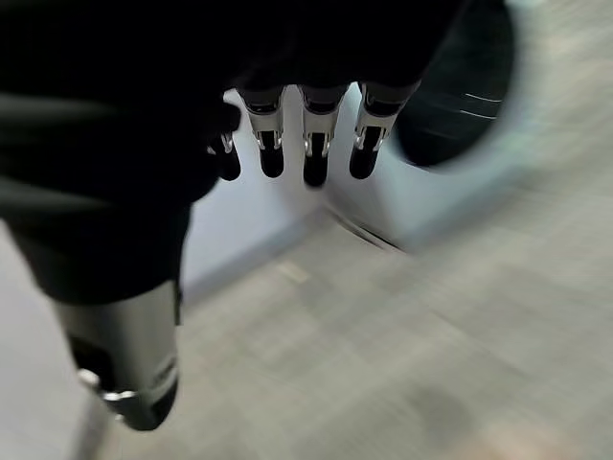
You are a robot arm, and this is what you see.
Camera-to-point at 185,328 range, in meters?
1.146
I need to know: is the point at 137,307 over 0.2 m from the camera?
no
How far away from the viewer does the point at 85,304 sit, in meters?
0.084
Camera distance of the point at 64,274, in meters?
0.072
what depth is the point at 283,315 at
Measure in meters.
0.969
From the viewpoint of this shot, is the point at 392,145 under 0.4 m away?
no
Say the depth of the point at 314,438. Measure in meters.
0.642
